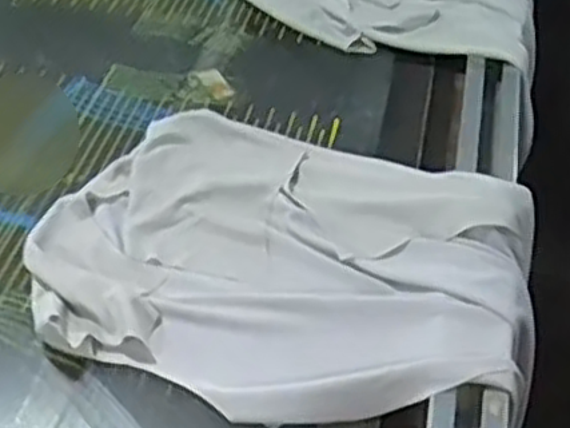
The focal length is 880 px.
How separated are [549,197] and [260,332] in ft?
4.792

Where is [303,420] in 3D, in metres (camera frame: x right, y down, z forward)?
(0.012, 0.134, 0.568)

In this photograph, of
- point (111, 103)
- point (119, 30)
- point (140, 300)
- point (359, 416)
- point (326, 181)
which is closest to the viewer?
point (359, 416)

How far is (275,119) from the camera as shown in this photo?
0.789m

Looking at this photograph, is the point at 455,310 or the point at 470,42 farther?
the point at 470,42

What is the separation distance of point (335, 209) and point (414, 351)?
0.486 feet

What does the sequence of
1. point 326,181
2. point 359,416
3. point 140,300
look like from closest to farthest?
point 359,416 < point 140,300 < point 326,181

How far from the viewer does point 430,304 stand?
0.616m

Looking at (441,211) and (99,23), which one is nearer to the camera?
(441,211)

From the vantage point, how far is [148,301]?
2.049 feet

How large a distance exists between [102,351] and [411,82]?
400 millimetres

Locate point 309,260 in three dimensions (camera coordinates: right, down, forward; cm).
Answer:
(1.8, 3.5, 66.3)

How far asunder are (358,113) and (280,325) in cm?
25.6

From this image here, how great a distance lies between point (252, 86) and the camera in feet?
2.710

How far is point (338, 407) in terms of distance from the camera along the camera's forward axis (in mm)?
568

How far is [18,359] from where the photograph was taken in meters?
0.601

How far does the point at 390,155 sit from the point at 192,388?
28.3 centimetres

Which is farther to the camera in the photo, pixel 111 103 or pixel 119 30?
pixel 119 30

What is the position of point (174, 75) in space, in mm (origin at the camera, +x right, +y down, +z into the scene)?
(-103, -129, 831)

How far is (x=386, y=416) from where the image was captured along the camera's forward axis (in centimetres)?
56.9

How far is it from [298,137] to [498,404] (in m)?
0.319

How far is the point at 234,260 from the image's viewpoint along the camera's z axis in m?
0.662

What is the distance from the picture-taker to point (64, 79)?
0.817m
